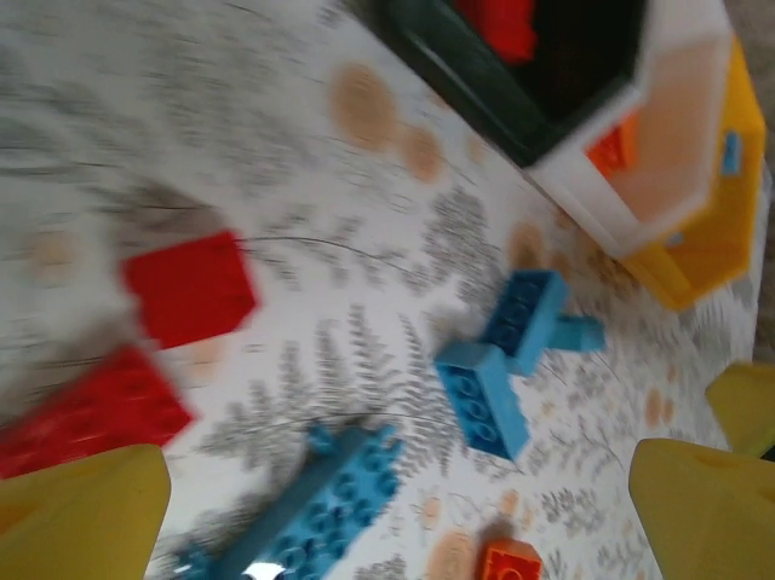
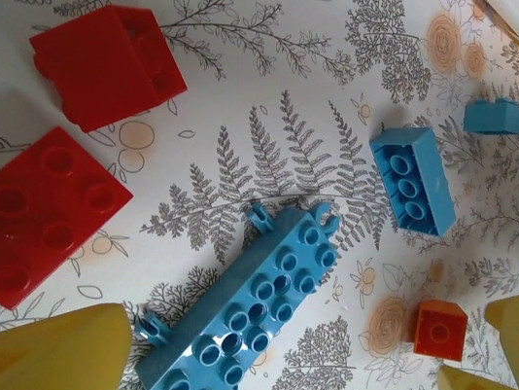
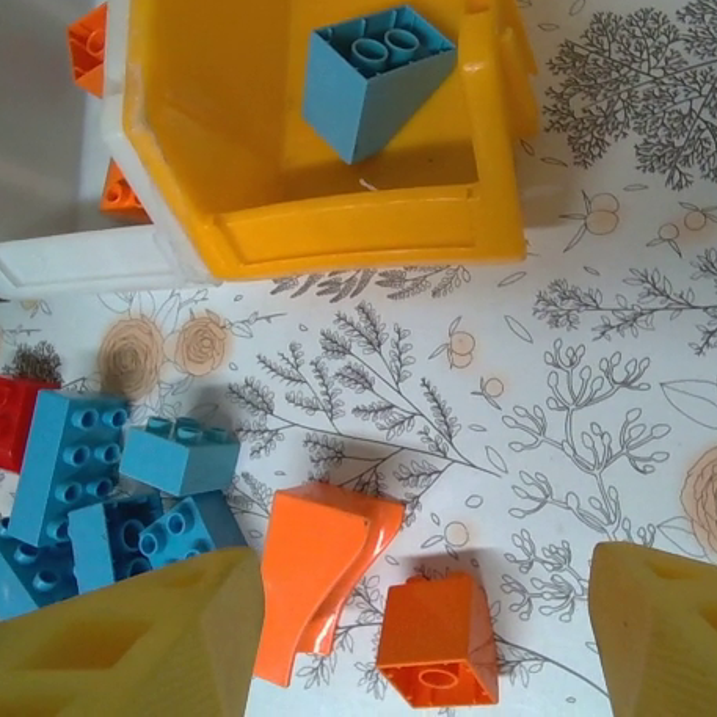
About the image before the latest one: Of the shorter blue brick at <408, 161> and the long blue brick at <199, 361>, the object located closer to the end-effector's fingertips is the long blue brick.
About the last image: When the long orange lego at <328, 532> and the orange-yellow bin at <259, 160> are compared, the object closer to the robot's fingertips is the long orange lego.
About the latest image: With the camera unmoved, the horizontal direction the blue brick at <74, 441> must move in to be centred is right.
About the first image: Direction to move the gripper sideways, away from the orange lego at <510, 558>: left.
